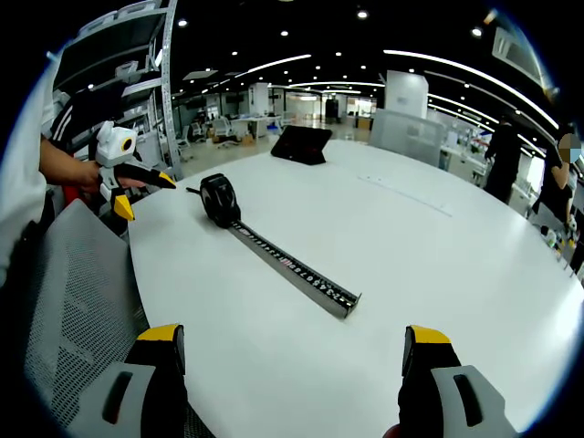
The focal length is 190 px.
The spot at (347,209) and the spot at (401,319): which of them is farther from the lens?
The spot at (347,209).
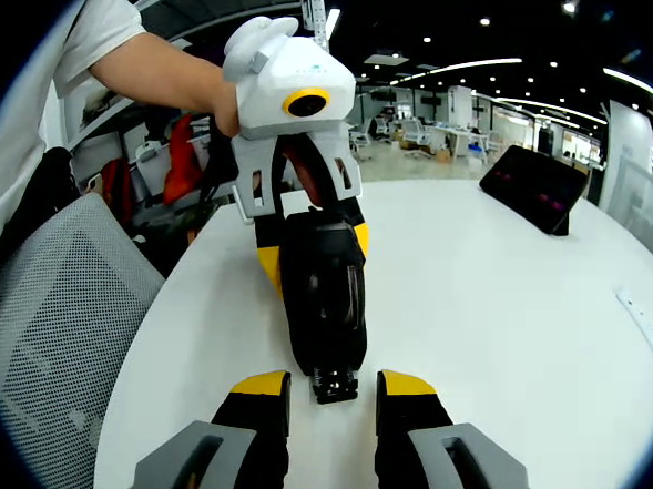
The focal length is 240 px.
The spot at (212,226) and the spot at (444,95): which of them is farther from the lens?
The spot at (444,95).
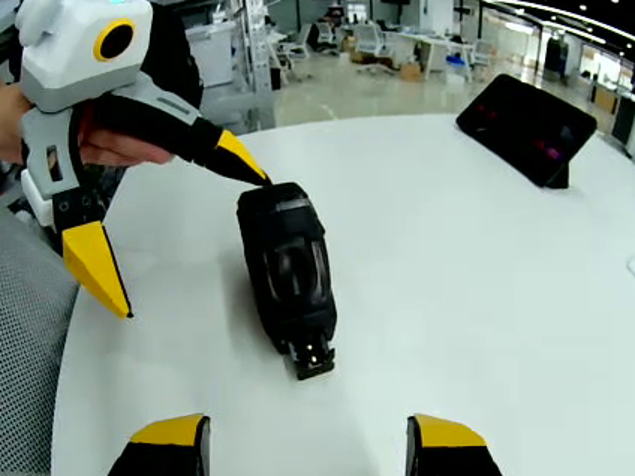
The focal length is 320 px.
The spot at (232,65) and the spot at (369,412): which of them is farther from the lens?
The spot at (232,65).
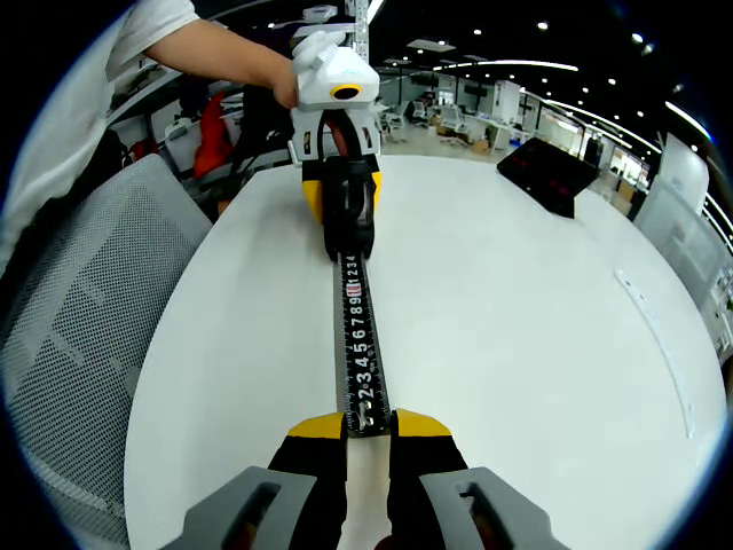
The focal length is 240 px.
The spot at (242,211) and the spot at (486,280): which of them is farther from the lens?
The spot at (242,211).
